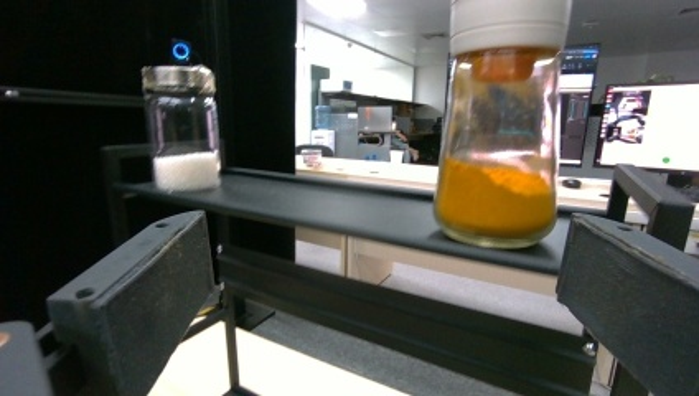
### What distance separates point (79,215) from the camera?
From where the picture was taken, point (79,215) is about 106.3 centimeters away.

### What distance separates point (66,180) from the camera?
From where the picture was taken, point (66,180) is about 102.0 centimeters away.

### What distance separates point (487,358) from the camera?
From where the picture was taken, point (487,358) is about 24.4 centimeters away.

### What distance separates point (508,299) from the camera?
From where the picture was taken, point (508,299) is about 197.5 centimeters away.

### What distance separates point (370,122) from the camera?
From where the picture was taken, point (370,122) is about 479.8 centimeters away.

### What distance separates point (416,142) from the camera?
From where the picture was taken, point (416,142) is about 608.9 centimeters away.

